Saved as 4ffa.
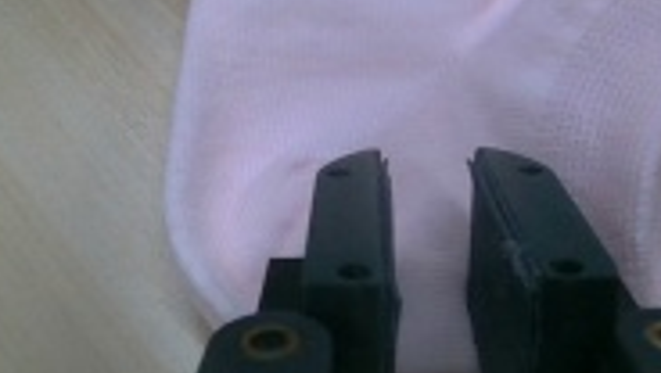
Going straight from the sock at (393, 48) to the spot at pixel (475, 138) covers 24 mm.
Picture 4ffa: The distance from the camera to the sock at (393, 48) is 121 mm.
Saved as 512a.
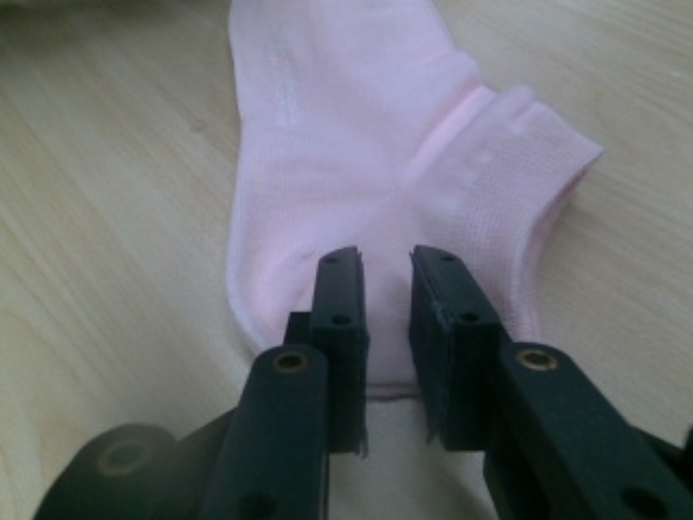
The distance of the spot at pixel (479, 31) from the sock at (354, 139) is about 83 mm.
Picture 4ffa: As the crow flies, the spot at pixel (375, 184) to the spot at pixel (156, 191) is 50 mm.
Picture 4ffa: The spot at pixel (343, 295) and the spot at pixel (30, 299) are 68 mm apart.
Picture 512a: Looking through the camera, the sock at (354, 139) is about 137 mm away.
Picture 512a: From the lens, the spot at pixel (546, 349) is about 70 mm away.
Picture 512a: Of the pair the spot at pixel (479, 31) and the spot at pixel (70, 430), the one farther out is the spot at pixel (479, 31).
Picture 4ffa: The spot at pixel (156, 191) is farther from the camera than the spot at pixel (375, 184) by 38 mm.
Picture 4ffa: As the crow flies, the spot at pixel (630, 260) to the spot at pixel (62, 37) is 112 mm.
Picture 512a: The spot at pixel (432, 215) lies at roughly 109 mm from the camera.
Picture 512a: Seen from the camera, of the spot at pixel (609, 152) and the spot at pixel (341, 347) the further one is the spot at pixel (609, 152).
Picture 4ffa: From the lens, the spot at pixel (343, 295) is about 72 mm away.
